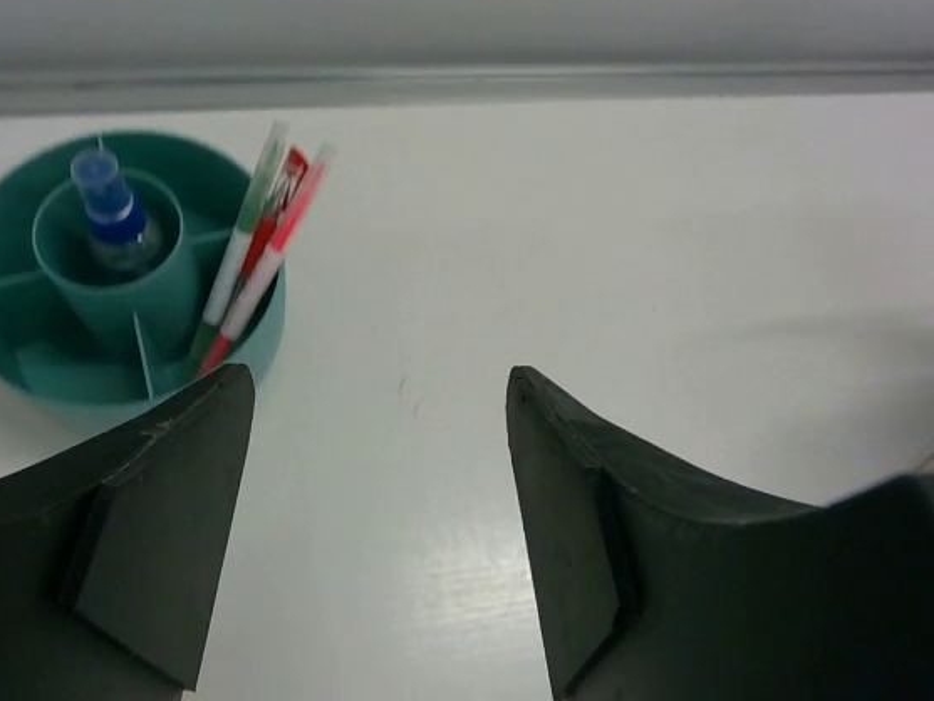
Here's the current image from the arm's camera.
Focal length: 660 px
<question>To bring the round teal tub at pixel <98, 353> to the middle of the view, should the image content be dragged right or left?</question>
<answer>Right</answer>
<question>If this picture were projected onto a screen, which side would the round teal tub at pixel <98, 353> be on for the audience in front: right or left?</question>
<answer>Left</answer>
